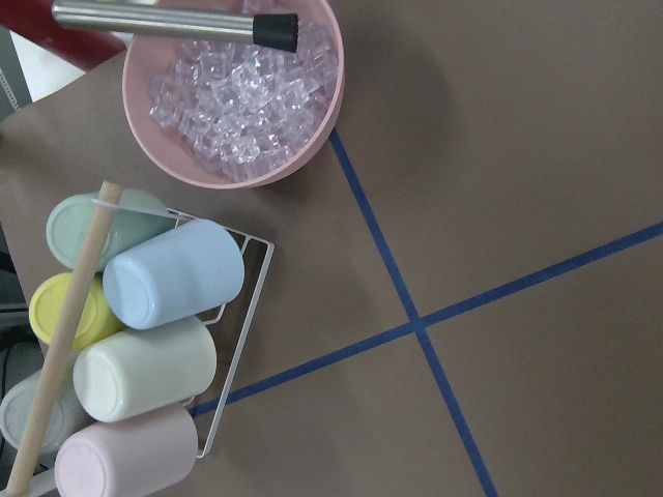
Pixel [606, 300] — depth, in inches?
about 16.0 inches

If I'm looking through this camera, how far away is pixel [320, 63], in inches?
about 16.1 inches

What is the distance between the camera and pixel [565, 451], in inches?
about 16.1 inches

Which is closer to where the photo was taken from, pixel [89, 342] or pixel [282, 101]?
pixel [89, 342]

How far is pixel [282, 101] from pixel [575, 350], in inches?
about 13.0 inches

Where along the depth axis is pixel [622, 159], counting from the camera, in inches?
about 16.2 inches

